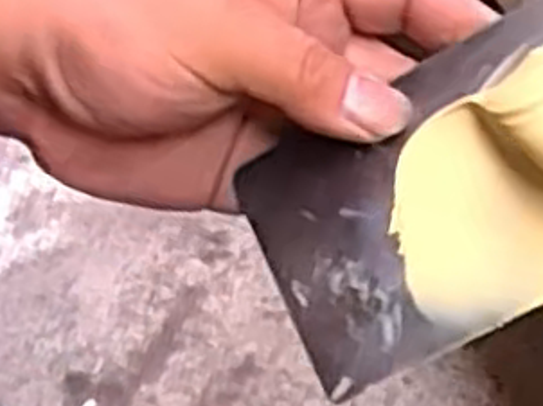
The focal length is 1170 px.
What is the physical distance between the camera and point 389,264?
1.058 ft

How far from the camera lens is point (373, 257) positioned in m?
0.324

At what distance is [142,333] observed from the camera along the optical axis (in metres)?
0.874

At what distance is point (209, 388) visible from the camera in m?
0.836

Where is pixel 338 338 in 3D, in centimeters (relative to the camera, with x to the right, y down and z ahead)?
(1.9, 3.8, 32.5)

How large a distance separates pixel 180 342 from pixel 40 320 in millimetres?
107

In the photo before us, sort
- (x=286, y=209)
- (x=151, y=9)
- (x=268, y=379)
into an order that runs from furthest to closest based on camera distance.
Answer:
(x=268, y=379) → (x=286, y=209) → (x=151, y=9)

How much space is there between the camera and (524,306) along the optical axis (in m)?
0.306

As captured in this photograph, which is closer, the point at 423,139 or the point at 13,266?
the point at 423,139

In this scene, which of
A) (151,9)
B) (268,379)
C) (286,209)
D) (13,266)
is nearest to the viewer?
(151,9)

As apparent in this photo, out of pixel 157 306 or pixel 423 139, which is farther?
pixel 157 306

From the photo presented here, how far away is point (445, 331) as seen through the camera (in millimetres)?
315

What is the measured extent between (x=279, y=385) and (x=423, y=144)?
20.88 inches

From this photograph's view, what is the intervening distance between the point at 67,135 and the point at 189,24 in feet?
0.180

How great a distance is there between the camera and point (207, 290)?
891 mm

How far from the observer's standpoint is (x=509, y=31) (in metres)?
0.319

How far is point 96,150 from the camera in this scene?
0.335m

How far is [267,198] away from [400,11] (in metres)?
0.065

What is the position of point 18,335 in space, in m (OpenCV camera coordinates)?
(-0.186, 0.097, 0.881)

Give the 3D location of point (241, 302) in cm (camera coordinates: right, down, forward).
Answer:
(-2.2, 7.4, 88.0)

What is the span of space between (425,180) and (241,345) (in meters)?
0.551

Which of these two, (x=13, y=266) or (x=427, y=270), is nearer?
(x=427, y=270)
